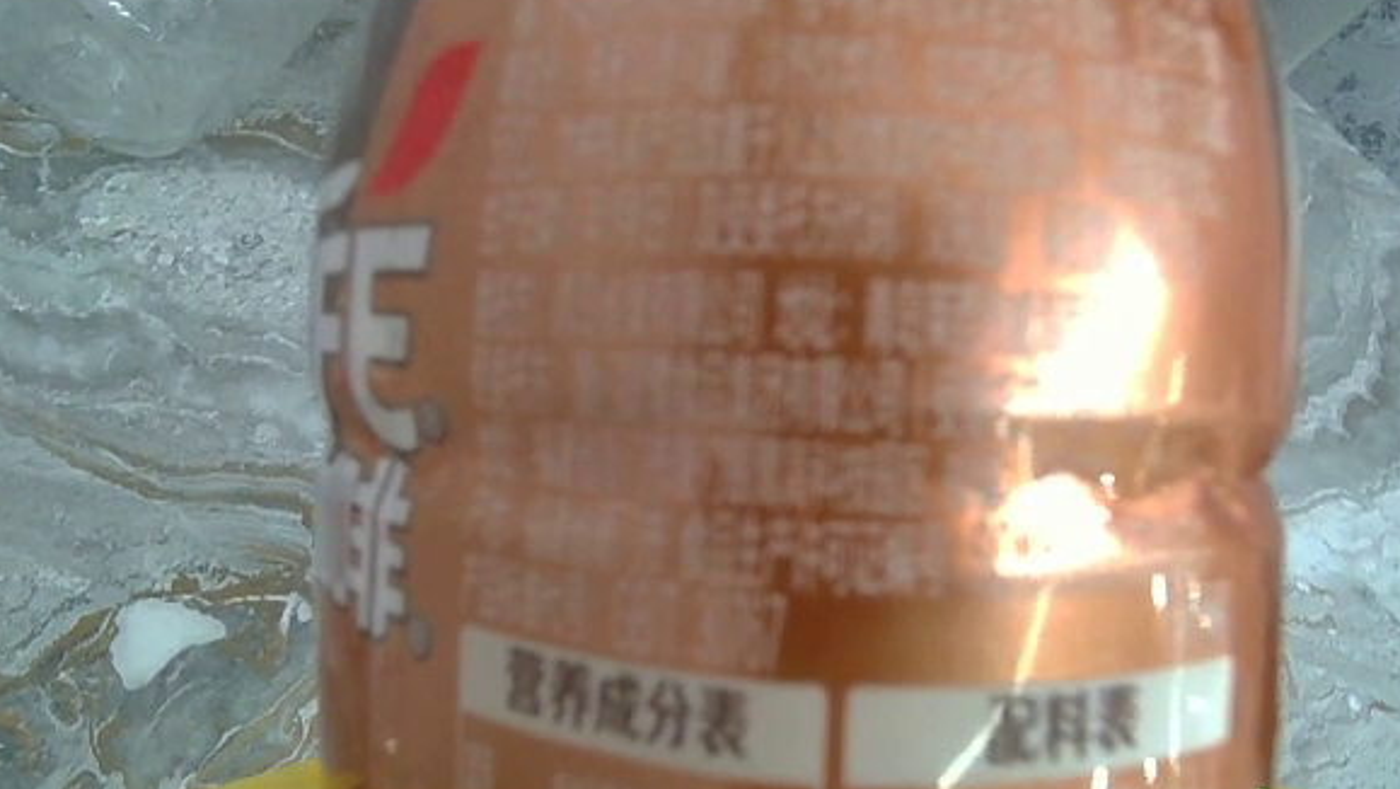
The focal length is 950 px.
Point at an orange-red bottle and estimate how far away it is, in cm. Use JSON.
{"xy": [806, 257], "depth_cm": 4.7}
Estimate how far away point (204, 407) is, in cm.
23.2
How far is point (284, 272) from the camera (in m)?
0.26
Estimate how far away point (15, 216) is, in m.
0.24
